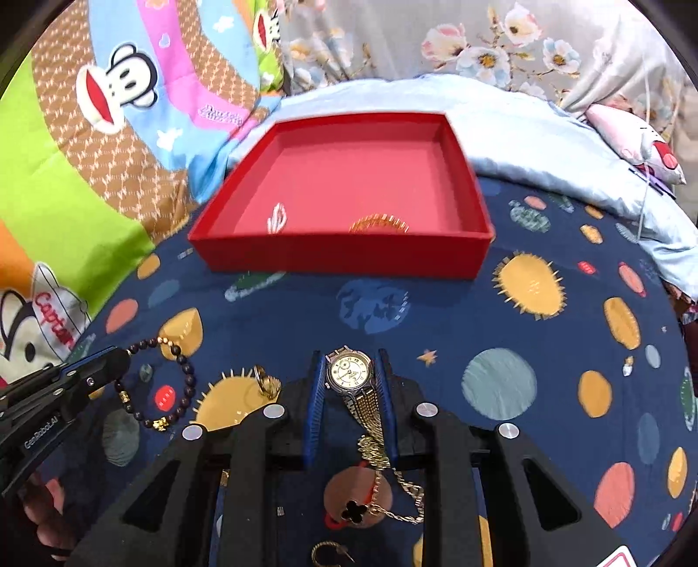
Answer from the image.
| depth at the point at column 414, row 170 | 29.2 centimetres |
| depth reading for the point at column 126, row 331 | 19.6 centimetres |
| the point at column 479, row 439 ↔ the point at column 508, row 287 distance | 15.8 centimetres |
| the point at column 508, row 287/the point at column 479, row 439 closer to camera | The point at column 479, row 439 |
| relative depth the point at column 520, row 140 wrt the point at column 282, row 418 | 30.1 centimetres |
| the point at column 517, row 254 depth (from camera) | 21.3 centimetres |
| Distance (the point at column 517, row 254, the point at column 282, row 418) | 23.5 centimetres |
